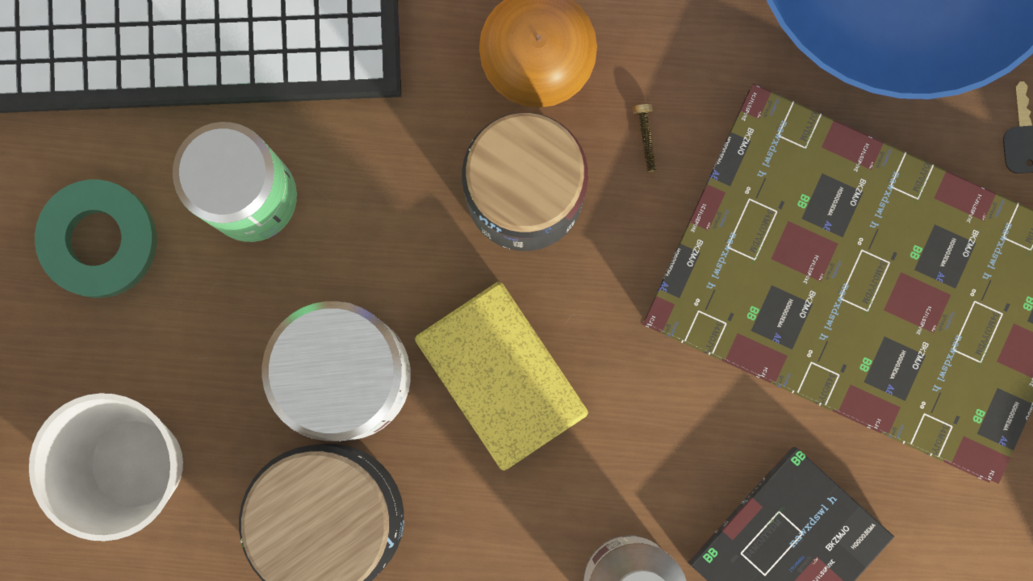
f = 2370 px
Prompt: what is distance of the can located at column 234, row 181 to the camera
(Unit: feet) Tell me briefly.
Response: 4.0 feet.

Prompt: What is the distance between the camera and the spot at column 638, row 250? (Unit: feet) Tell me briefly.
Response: About 4.5 feet.

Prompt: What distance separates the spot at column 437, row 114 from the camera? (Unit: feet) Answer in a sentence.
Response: Its depth is about 4.5 feet.

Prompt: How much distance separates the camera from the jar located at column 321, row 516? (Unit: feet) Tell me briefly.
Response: 4.1 feet, roughly.

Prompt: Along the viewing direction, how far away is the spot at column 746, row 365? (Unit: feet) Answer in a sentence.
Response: The camera is 4.4 feet from the spot at column 746, row 365.

